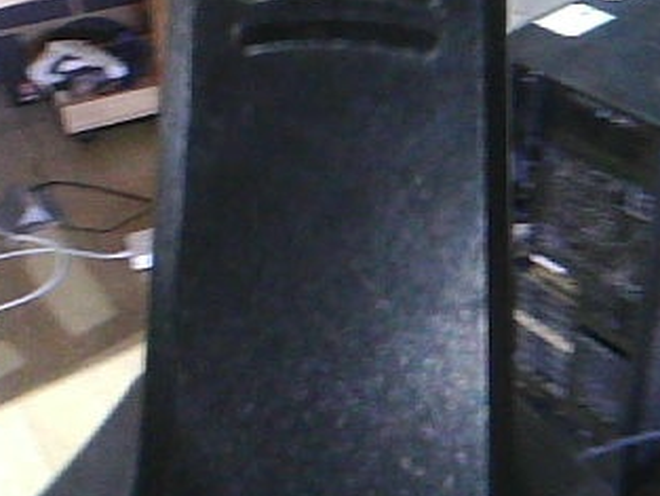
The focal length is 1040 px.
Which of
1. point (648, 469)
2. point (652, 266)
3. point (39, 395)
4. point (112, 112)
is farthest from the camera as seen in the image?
point (112, 112)

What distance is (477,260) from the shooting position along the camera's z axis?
0.321 ft

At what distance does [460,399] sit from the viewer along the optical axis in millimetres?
94

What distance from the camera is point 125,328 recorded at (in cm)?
166.1

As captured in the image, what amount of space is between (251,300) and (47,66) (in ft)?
6.962

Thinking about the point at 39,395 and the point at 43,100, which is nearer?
the point at 39,395

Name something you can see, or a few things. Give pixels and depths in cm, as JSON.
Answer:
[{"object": "black stapler", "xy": [332, 250], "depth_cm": 9.6}]

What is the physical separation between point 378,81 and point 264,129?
12 millimetres

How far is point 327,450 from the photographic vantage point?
82 mm

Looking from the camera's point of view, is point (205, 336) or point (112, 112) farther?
point (112, 112)

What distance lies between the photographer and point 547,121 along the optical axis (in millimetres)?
1133

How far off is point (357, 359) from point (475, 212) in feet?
0.076

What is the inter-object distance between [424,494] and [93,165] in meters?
2.023

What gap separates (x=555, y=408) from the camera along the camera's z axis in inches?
53.66

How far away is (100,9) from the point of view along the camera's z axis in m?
2.226

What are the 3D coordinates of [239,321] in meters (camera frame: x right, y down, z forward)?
(-0.008, 0.007, 0.094)

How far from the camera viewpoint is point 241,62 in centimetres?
10.2

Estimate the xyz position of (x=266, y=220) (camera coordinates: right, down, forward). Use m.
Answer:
(-0.006, -0.003, 0.096)
